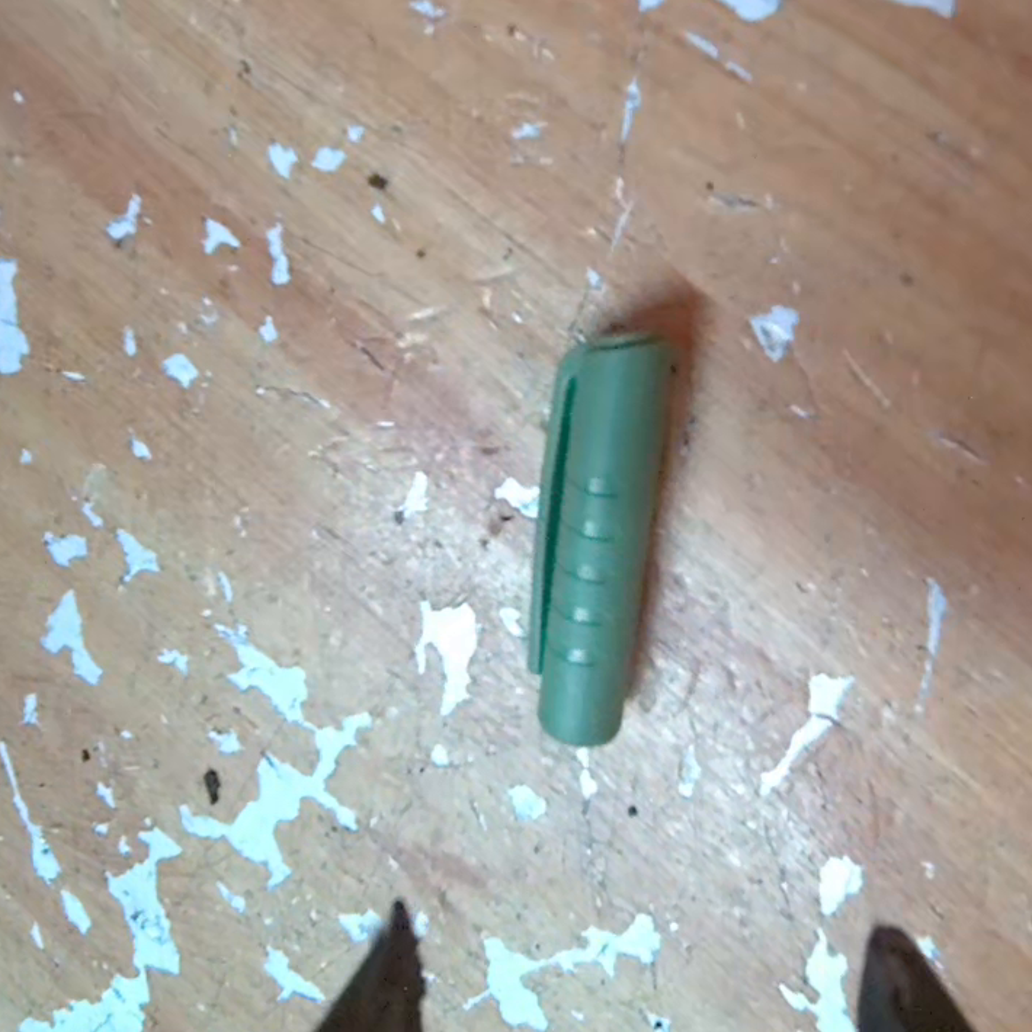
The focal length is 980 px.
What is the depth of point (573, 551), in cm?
13.8
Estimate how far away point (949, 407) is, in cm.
13.1
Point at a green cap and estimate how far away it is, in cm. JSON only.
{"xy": [606, 420], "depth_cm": 13.4}
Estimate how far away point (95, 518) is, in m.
0.18
